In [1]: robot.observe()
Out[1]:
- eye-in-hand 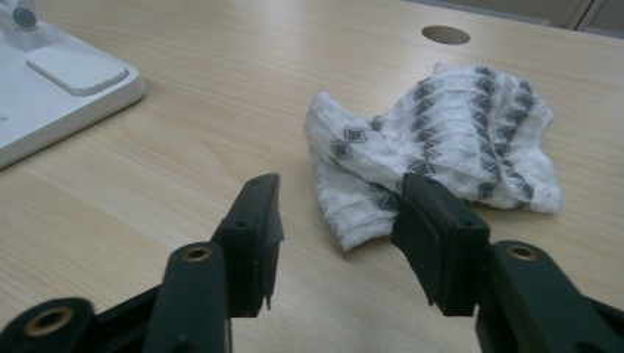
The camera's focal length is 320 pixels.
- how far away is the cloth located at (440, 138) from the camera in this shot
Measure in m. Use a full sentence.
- The camera sees the cloth located at (440, 138) at a depth of 0.162 m.
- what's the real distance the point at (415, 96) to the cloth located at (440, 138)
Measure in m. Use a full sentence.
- A string stretched from the point at (415, 96) to the cloth located at (440, 138) would measure 0.032 m.
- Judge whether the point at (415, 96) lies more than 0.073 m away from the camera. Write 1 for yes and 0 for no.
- 1
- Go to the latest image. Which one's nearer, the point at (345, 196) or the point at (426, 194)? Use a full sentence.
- Of the two, the point at (345, 196) and the point at (426, 194), the one nearest the camera is the point at (426, 194).
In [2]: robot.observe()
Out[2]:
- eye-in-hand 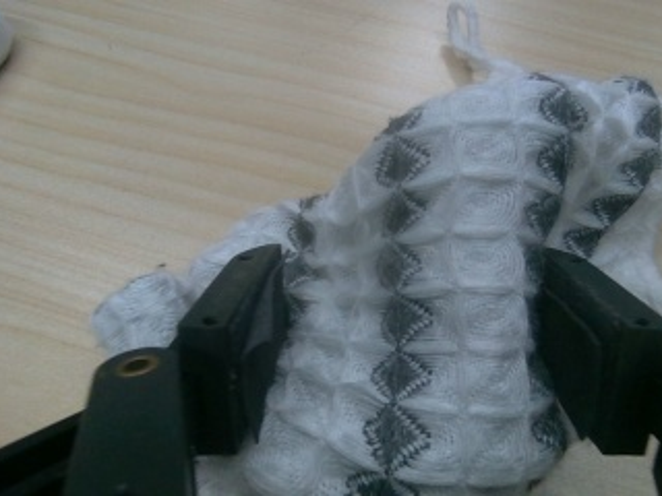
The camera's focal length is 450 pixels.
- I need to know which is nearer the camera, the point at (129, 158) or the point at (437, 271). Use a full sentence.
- In this photo, of the point at (129, 158) and the point at (437, 271), the one closer to the camera is the point at (437, 271).
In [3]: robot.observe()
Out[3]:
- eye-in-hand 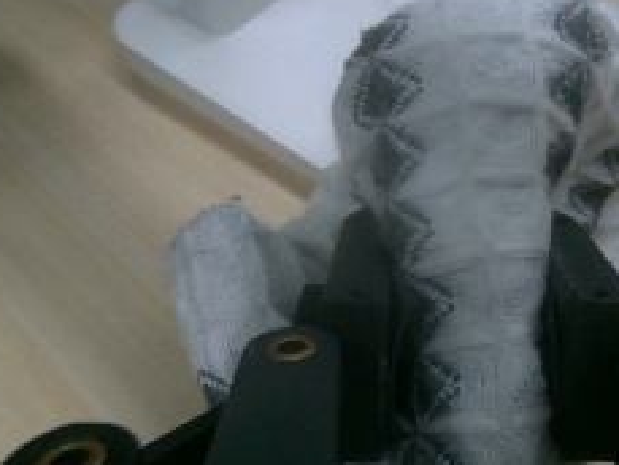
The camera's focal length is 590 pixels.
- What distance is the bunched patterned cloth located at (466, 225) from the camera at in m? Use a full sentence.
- The scene depth at the bunched patterned cloth located at (466, 225) is 0.073 m.
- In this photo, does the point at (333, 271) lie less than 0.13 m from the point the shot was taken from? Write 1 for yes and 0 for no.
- 1
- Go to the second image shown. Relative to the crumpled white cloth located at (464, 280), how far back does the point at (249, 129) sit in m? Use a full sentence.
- Seen from the camera, the point at (249, 129) lies further off than the crumpled white cloth located at (464, 280) by about 0.082 m.
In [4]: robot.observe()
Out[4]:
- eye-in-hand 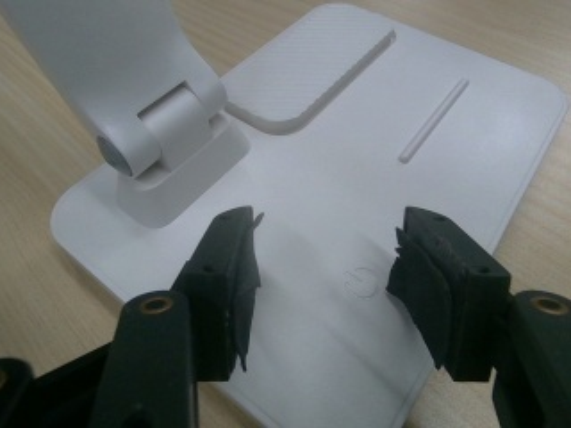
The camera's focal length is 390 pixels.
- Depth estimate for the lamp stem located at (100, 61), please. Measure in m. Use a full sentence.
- Measured from the camera, the lamp stem located at (100, 61) is 0.098 m away.
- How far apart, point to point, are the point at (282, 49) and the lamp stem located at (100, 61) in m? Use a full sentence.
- Measured in 3D, the distance from the point at (282, 49) to the lamp stem located at (100, 61) is 0.091 m.
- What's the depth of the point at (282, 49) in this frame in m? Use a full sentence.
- The camera is separated from the point at (282, 49) by 0.169 m.
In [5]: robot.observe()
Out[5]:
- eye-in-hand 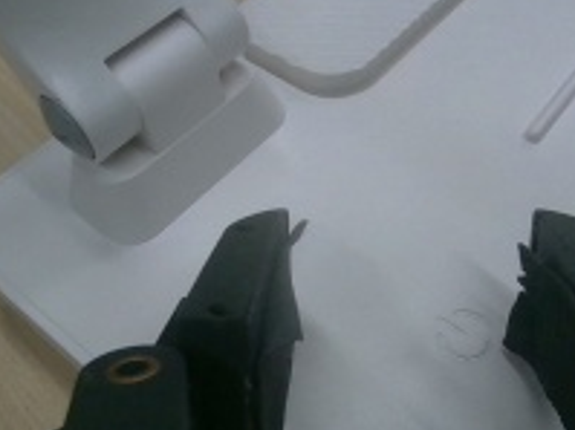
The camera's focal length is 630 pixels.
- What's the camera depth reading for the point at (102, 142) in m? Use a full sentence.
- Seen from the camera, the point at (102, 142) lies at a depth of 0.111 m.
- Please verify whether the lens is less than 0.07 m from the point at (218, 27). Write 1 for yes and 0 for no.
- 0
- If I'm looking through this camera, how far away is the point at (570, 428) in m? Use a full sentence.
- The camera sees the point at (570, 428) at a depth of 0.075 m.
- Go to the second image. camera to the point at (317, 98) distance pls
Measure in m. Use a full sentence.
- The distance between the lens and the point at (317, 98) is 0.160 m.
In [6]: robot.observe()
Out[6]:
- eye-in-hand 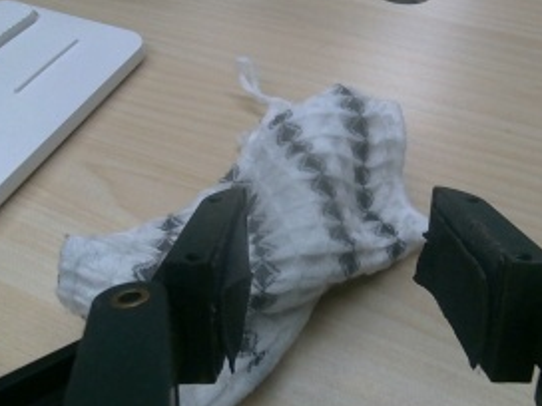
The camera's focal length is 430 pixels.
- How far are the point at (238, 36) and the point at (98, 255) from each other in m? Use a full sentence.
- Measured point to point, the point at (238, 36) and the point at (98, 255) are 0.218 m apart.
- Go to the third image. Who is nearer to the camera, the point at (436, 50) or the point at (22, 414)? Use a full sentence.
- Comparing the point at (436, 50) and the point at (22, 414), the smaller distance from the camera belongs to the point at (436, 50).
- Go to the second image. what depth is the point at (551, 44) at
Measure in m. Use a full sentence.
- The point at (551, 44) appears at a camera distance of 0.172 m.
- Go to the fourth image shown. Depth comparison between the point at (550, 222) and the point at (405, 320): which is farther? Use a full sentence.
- Checking the point at (550, 222) against the point at (405, 320), the farther from the camera turns out to be the point at (550, 222).
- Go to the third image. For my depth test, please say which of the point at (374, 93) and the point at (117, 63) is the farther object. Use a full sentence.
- Between the point at (374, 93) and the point at (117, 63), the more distant from the lens is the point at (117, 63).
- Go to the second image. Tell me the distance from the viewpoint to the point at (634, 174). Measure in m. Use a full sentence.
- The camera sees the point at (634, 174) at a depth of 0.087 m.
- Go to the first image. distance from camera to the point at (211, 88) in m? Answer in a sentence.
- The distance from the camera to the point at (211, 88) comes out to 0.253 m.
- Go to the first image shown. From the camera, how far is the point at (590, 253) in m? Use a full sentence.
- From the lens, the point at (590, 253) is about 0.157 m away.
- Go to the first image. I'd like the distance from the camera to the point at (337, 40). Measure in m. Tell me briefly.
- The scene depth at the point at (337, 40) is 0.319 m.
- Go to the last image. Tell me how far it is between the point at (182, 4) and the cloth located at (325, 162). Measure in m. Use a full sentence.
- Taking depth into account, the point at (182, 4) and the cloth located at (325, 162) are 0.235 m apart.
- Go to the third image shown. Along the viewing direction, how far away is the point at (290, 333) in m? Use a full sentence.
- Looking through the camera, the point at (290, 333) is about 0.071 m away.
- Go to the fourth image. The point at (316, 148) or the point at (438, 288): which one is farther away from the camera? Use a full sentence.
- Between the point at (438, 288) and the point at (316, 148), the one that lies farther from the camera is the point at (316, 148).
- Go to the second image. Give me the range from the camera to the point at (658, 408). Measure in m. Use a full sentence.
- Relative to the camera, the point at (658, 408) sits at a depth of 0.059 m.
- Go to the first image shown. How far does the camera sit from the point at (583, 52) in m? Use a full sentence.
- Along the camera's viewing axis, the point at (583, 52) is 0.314 m out.
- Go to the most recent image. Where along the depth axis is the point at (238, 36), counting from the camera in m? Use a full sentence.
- Seen from the camera, the point at (238, 36) lies at a depth of 0.305 m.
